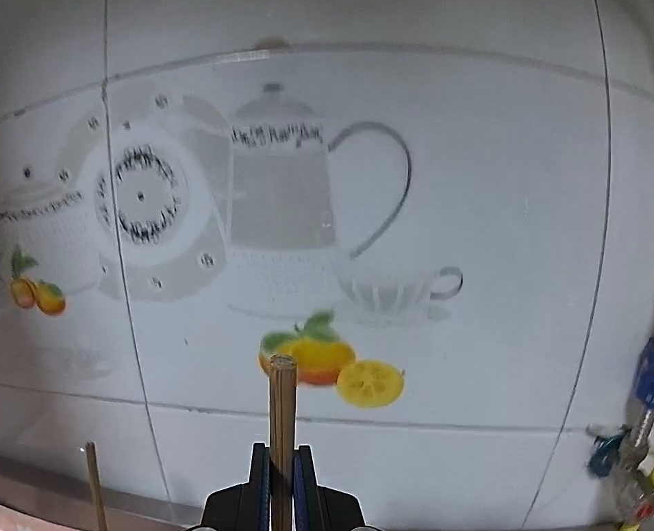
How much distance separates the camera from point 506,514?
0.292 m

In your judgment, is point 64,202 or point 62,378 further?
point 62,378

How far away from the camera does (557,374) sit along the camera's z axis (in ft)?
0.854

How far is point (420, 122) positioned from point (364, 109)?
3.3 cm

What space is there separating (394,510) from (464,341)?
158mm

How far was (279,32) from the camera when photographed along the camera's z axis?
0.230 m

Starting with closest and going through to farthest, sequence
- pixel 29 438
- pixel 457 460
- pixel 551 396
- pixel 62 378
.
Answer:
1. pixel 551 396
2. pixel 457 460
3. pixel 62 378
4. pixel 29 438

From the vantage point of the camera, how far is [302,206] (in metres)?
0.254

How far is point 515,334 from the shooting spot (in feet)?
0.846

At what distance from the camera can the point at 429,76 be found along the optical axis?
0.228 meters

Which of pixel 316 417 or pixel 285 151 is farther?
pixel 316 417

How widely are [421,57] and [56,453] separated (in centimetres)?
46.5

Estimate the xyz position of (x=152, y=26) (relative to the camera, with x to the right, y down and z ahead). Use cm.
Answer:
(-10.7, -16.7, 23.3)

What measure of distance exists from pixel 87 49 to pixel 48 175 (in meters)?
0.100

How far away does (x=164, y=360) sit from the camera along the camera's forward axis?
0.951ft

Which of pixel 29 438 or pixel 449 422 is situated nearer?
pixel 449 422

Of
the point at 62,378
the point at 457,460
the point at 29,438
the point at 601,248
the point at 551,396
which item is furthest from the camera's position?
the point at 29,438

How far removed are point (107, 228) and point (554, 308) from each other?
12.13 inches

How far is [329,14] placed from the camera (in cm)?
22.5

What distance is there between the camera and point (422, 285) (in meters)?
0.258

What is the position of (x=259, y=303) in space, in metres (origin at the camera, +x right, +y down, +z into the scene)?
(-0.044, 0.024, 0.271)

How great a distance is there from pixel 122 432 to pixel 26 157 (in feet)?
0.816

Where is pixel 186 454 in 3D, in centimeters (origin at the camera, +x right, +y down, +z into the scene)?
(-11.6, 15.5, 31.0)
